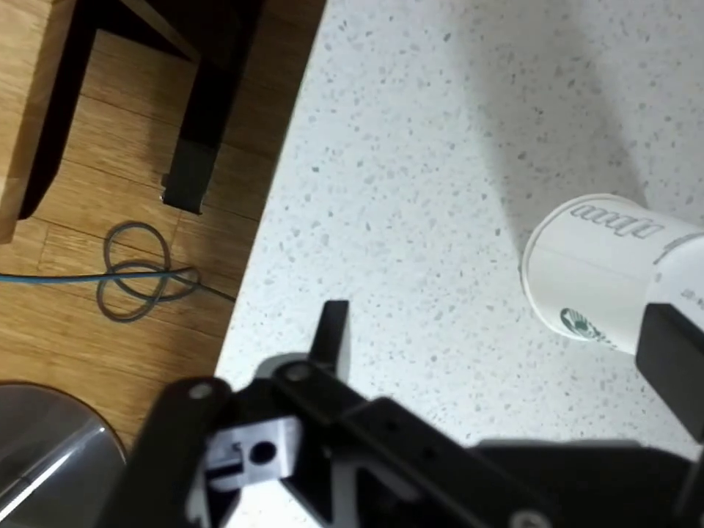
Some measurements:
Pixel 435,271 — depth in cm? Close to 27.8 cm.
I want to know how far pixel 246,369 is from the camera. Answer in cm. I'd say 28.5 cm.
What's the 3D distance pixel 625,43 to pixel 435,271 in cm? About 15.0 cm, straight-line.
